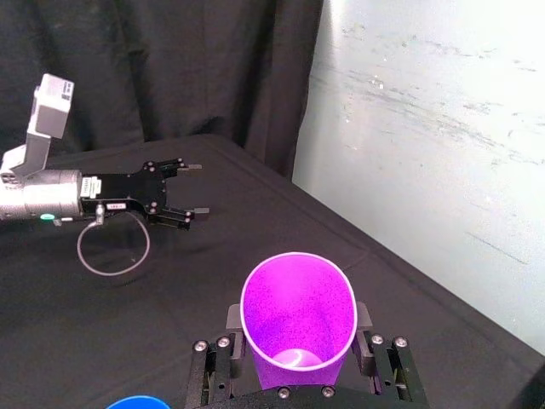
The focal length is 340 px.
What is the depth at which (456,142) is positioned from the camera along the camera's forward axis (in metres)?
0.679

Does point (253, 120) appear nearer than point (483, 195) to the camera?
No

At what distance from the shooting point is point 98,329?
1.265 ft

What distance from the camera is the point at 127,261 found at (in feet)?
1.584

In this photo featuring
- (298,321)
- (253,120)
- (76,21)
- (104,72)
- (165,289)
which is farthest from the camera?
(253,120)

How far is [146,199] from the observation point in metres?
0.409

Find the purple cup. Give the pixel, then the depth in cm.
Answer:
(298,310), 19.8 cm

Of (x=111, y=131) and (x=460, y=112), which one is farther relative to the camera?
(x=111, y=131)

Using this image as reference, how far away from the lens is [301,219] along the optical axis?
0.612 m

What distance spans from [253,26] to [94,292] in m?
0.681

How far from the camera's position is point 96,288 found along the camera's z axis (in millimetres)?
436

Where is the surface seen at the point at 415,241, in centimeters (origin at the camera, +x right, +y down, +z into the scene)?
(34.4, 7.8, 82.0)

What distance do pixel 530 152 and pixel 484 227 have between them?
0.167m

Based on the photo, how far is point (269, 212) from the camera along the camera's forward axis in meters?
0.622

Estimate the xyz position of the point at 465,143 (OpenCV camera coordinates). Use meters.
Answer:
(0.378, -0.132, 0.664)

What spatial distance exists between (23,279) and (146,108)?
1.658 ft

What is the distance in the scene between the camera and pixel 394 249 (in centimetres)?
88.2

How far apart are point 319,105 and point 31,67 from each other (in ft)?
2.255
